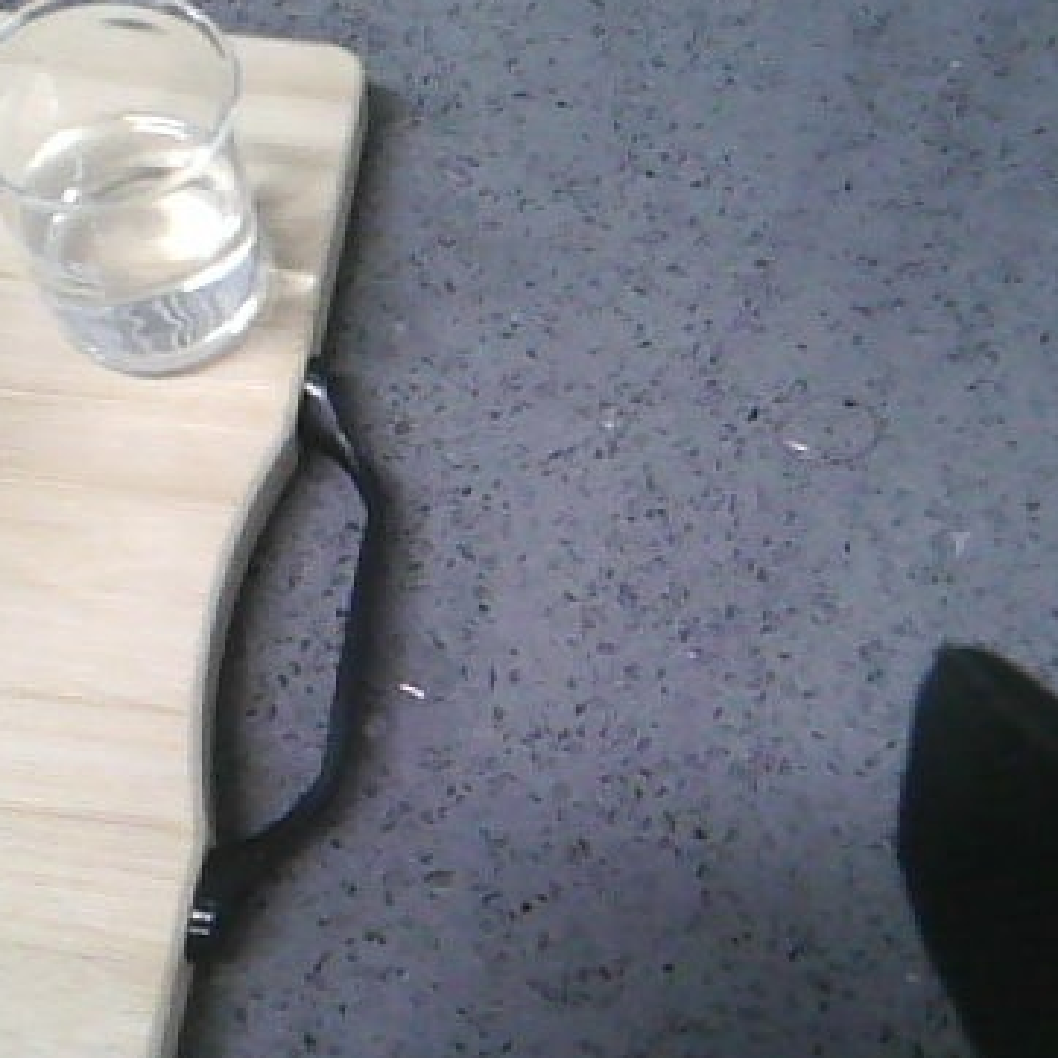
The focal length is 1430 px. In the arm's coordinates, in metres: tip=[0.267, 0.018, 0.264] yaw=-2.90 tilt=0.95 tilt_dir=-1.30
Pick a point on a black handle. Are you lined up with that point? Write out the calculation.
Black handle: at (358, 653)
Going straight down, the gripper lands at: (493, 1047)
Gap right in the picture ≈ -0.022 m
Gap up in the picture ≈ 0.064 m
Picture right, in the arm's axes = (cos(yaw), sin(yaw)) = (cos(-2.90), sin(-2.90)) = (-0.971, -0.239)
Picture up, in the arm's axes = (-sin(yaw), cos(yaw)) = (0.239, -0.971)
Move = gap right × picture right + gap up × picture up = -0.022 × (-0.971, -0.239) + 0.064 × (0.239, -0.971) = (0.037, -0.057) m
Goal = tip + move = (0.267, 0.018) + (0.037, -0.057) = (0.304, -0.039) m
Length of the move = √(0.037² + (-0.057)²) = 0.068 m
Lined up (within 0.02 m)? 0.068 ≥ 0.02, so no
